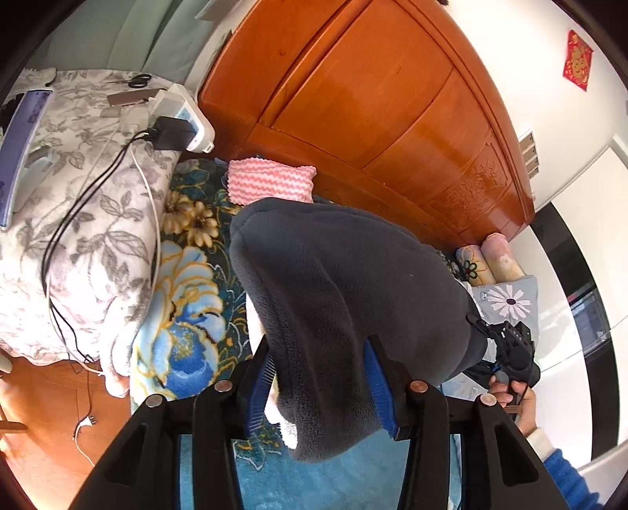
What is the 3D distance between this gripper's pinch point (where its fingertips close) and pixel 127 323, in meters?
0.224

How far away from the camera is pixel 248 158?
0.471 m

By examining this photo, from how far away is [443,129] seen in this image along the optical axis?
18.28 inches

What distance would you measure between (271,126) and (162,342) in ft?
1.412

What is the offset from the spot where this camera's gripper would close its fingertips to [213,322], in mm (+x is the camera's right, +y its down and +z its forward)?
(-134, 25, 159)

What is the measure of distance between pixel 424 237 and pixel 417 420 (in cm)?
95.7

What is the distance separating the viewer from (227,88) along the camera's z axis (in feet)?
1.052

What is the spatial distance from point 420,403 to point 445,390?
0.600 meters

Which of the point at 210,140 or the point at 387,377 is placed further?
the point at 210,140

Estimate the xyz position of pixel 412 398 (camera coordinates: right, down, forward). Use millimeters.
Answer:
(32, 42, 70)

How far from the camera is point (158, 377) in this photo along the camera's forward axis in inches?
8.55

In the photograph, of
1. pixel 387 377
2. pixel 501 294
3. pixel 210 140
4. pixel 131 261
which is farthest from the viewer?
pixel 501 294

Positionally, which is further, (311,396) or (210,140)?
(210,140)

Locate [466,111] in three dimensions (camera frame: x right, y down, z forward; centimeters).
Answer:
(38.2, -42.3, 42.4)

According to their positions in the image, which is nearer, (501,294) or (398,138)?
(398,138)

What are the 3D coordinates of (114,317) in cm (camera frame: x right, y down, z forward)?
(-21.9, 4.4, 19.2)

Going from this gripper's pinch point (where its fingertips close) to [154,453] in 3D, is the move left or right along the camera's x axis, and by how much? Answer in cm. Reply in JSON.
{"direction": "left", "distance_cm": 4.5}

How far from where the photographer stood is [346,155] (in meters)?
0.518

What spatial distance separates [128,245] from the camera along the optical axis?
0.622ft

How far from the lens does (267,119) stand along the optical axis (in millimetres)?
401

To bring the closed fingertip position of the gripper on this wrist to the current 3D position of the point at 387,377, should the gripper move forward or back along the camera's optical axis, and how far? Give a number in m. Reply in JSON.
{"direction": "back", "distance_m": 0.047}

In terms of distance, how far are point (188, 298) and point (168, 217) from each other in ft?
0.444

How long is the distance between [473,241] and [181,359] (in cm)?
122.3

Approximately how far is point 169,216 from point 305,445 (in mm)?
352

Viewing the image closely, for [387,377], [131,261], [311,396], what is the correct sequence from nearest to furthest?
[387,377] → [311,396] → [131,261]

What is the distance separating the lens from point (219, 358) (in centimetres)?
27.3

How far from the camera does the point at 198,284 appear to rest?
29.8 cm
